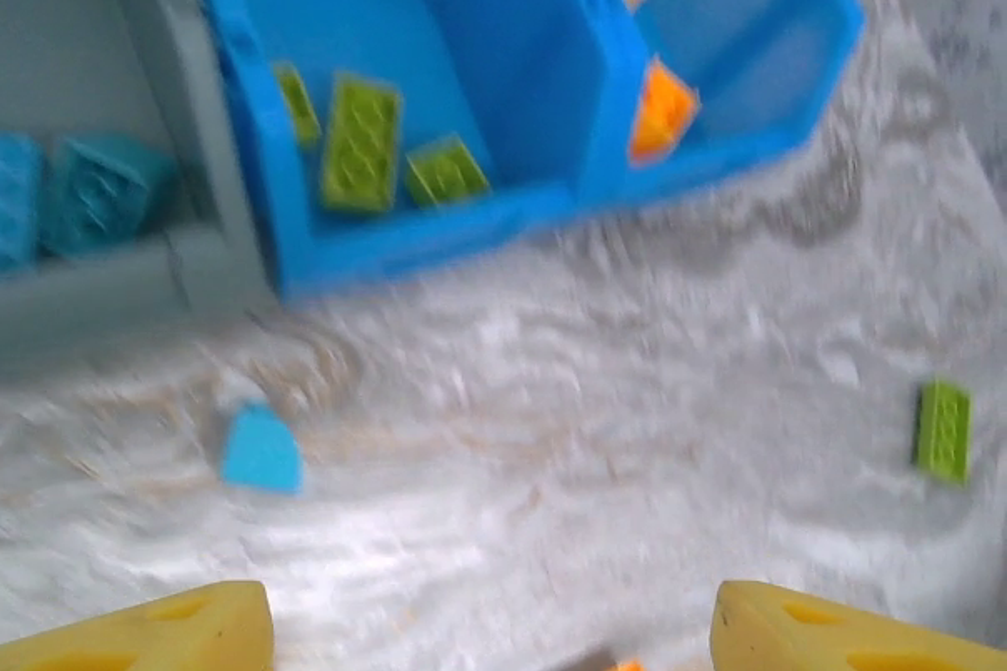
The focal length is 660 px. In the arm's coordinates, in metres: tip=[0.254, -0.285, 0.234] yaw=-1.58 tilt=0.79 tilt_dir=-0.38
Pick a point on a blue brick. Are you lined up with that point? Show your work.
Blue brick: at (112, 182)
Going straight down, the gripper lands at: (321, 577)
Offset right in the image: about -0.099 m
Offset up in the image: about 0.154 m
Image right, in the arm's axes = (cos(yaw), sin(yaw)) = (cos(-1.58), sin(-1.58)) = (-0.009, -1.000)
Image up, in the arm's axes = (-sin(yaw), cos(yaw)) = (1.000, -0.009)
Move = offset right * image right + offset up * image up = -0.099 * (-0.009, -1.000) + 0.154 * (1.000, -0.009) = (0.155, 0.098) m
Target = tip + move = (0.254, -0.285) + (0.155, 0.098) = (0.409, -0.187) m
Distance to move = sqrt(0.155^2 + 0.098^2) = 0.183 m
Lined up (within 0.02 m)? 0.183 >= 0.02, so no
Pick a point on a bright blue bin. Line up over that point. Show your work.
Bright blue bin: at (524, 62)
Going straight down, the gripper lands at: (321, 577)
Offset right in the image: about 0.069 m
Offset up in the image: about 0.233 m
Image right, in the arm's axes = (cos(yaw), sin(yaw)) = (cos(-1.58), sin(-1.58)) = (-0.009, -1.000)
Image up, in the arm's axes = (-sin(yaw), cos(yaw)) = (1.000, -0.009)
Move = offset right * image right + offset up * image up = 0.069 * (-0.009, -1.000) + 0.233 * (1.000, -0.009) = (0.232, -0.071) m
Target = tip + move = (0.254, -0.285) + (0.232, -0.071) = (0.486, -0.356) m
Distance to move = sqrt(0.232^2 + (-0.071)^2) = 0.243 m
Lined up to begin with (within 0.02 m)? 0.243 >= 0.02, so no
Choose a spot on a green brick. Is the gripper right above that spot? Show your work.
Green brick: at (360, 161)
Going straight down, the gripper lands at: (321, 577)
Offset right in the image: about 0.001 m
Offset up in the image: about 0.189 m
Image right, in the arm's axes = (cos(yaw), sin(yaw)) = (cos(-1.58), sin(-1.58)) = (-0.009, -1.000)
Image up, in the arm's axes = (-sin(yaw), cos(yaw)) = (1.000, -0.009)
Move = offset right * image right + offset up * image up = 0.001 * (-0.009, -1.000) + 0.189 * (1.000, -0.009) = (0.189, -0.003) m
Target = tip + move = (0.254, -0.285) + (0.189, -0.003) = (0.443, -0.288) m
Distance to move = sqrt(0.189^2 + (-0.003)^2) = 0.189 m
Lined up (within 0.02 m)? 0.189 >= 0.02, so no
